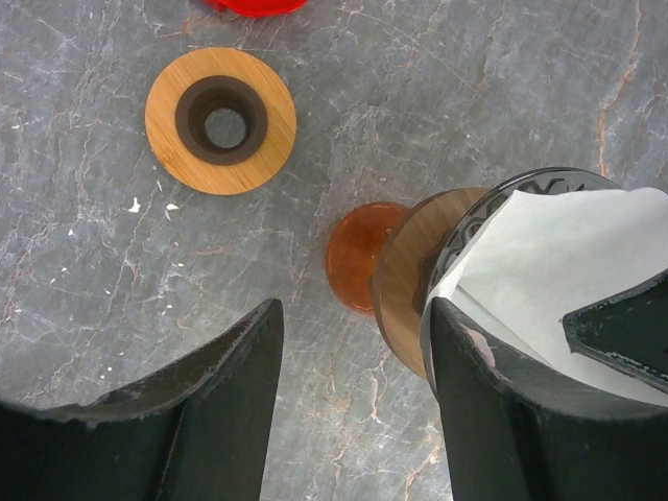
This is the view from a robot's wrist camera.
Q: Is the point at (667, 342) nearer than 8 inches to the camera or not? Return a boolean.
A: True
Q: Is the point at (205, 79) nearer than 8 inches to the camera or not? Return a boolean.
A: False
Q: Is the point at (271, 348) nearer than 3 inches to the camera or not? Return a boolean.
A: False
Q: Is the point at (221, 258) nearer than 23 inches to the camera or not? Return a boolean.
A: True
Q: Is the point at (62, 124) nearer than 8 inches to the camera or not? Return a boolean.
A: False
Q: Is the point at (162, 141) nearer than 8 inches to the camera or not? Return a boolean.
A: False
